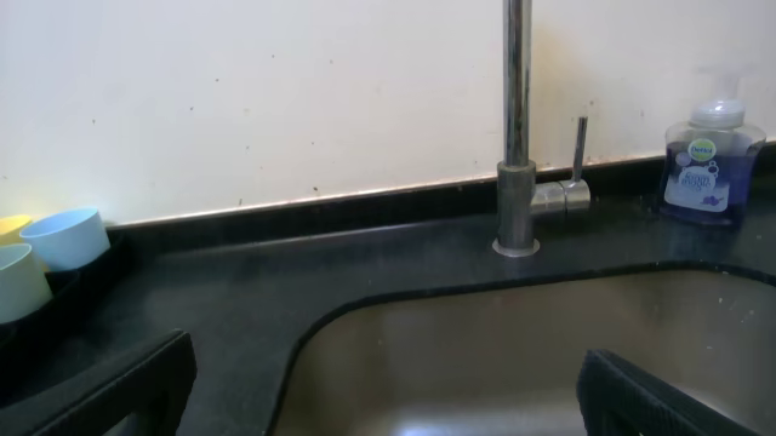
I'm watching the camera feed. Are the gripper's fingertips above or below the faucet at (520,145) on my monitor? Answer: Below.
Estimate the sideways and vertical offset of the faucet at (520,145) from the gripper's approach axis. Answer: 0.123m to the right / 0.040m down.
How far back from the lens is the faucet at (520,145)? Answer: Roughly 0.380m.
